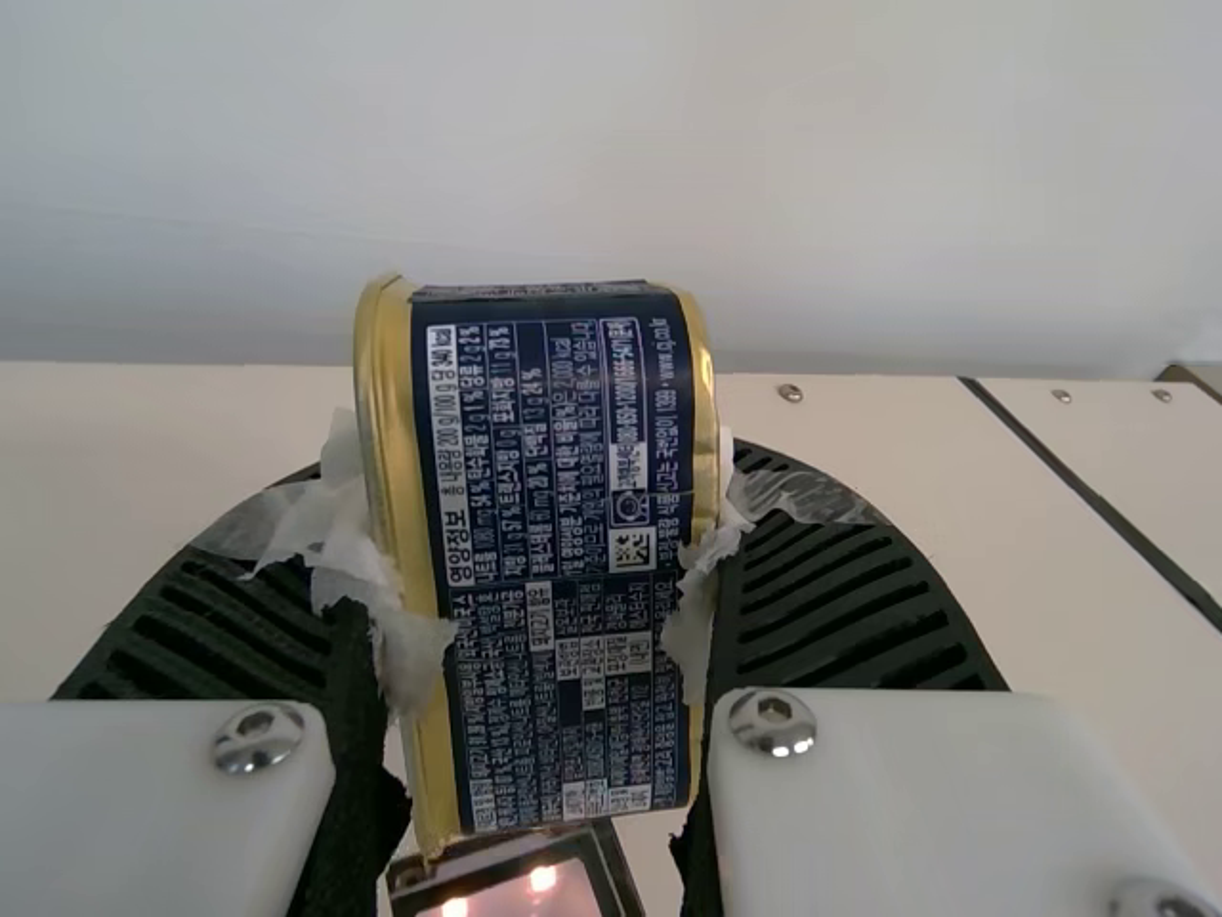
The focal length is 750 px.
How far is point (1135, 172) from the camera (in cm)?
46.1
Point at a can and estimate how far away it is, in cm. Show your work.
Location: (575, 575)
Edges: (525, 285), (575, 820)
Apparent size = sqrt((575 - 525)**2 + (820 - 285)**2) = 537 px
Real size ~ 8.1 cm
Distance from the camera = focal length * real size / apparent size = 750 * 8.1 / 537 = 11.3 cm
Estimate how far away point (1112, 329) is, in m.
0.591
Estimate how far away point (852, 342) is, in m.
0.495
